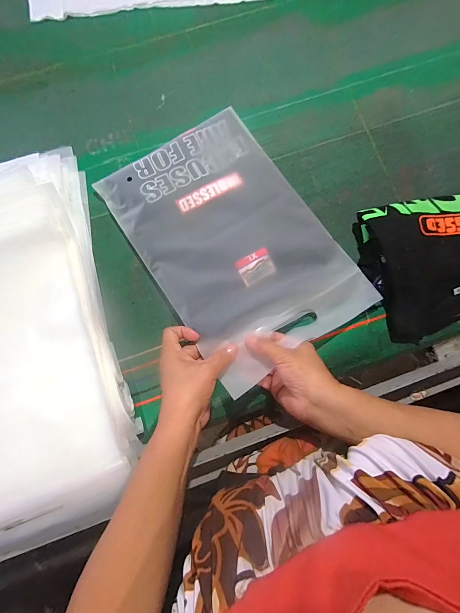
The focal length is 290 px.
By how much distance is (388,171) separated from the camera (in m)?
0.445

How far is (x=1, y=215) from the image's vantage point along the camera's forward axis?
39.3 cm

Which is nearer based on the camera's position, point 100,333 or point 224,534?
point 224,534

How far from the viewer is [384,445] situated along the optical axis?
266 millimetres

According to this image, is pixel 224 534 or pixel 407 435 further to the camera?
pixel 407 435

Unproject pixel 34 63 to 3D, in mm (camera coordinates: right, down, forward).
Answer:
(-326, -404, 486)

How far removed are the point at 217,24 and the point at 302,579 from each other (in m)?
0.727

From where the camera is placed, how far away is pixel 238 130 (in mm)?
445

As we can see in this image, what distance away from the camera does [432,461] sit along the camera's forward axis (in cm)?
24.3

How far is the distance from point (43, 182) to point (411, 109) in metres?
0.552

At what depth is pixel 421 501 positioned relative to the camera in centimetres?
21.2

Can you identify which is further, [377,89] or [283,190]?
[377,89]

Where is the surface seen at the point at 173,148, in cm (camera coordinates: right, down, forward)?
(-8.3, -23.1, 42.7)

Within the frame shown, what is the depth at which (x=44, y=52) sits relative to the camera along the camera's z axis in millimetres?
490

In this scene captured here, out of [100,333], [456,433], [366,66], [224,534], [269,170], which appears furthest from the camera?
[366,66]

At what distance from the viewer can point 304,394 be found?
0.314 meters

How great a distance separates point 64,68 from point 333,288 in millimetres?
562

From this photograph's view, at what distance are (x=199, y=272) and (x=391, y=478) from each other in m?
0.294

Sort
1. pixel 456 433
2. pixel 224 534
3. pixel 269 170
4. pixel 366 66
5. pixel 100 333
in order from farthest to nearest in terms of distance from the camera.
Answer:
pixel 366 66 > pixel 269 170 > pixel 100 333 > pixel 456 433 > pixel 224 534

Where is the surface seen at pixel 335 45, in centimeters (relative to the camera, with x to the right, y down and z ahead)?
(17.5, -43.1, 48.2)

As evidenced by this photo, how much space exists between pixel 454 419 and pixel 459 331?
179mm

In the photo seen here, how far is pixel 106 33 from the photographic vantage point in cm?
49.4

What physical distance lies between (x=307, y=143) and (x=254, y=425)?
43.1 centimetres
